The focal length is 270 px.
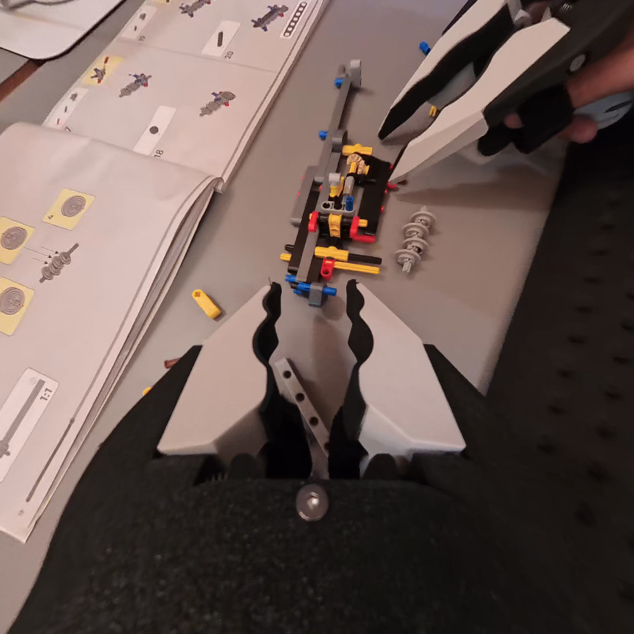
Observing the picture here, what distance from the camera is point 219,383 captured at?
0.08 metres

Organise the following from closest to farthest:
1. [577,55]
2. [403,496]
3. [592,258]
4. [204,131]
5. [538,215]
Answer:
[403,496] → [577,55] → [592,258] → [538,215] → [204,131]

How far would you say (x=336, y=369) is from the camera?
0.17m

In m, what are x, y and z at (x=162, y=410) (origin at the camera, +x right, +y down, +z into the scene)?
(-0.041, 0.025, 0.071)

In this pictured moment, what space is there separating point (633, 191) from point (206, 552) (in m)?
0.30

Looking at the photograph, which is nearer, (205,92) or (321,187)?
(321,187)

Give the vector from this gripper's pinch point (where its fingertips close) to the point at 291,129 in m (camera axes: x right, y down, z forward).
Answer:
(-0.023, -0.152, 0.084)

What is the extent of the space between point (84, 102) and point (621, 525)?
485 mm

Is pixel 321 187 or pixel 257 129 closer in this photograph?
pixel 321 187

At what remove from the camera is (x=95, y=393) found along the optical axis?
0.556 ft

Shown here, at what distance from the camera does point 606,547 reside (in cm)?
12.5

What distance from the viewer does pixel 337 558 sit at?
43 millimetres

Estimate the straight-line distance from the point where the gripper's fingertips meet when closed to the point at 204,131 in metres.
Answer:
0.19

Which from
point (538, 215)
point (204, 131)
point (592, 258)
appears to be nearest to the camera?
point (592, 258)

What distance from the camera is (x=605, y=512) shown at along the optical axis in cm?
12.8

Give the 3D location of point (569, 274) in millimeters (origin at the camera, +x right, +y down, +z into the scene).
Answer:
(158, -26, 166)

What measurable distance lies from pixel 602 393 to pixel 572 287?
63mm

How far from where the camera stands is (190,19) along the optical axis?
28.1cm

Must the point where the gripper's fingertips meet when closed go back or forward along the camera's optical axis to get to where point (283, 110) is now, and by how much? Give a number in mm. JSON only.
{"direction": "forward", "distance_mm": 91}

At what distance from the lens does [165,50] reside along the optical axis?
0.879 ft

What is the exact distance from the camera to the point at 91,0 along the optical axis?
0.30 meters

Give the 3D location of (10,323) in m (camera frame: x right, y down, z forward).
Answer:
(-0.216, 0.005, 0.187)

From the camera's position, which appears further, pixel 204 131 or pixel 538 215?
pixel 204 131

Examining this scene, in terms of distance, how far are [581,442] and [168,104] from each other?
393 mm

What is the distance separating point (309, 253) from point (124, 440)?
150mm

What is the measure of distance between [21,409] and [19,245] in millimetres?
126

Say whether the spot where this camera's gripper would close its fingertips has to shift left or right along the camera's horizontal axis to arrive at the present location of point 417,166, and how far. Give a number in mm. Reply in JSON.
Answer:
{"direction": "right", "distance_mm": 68}
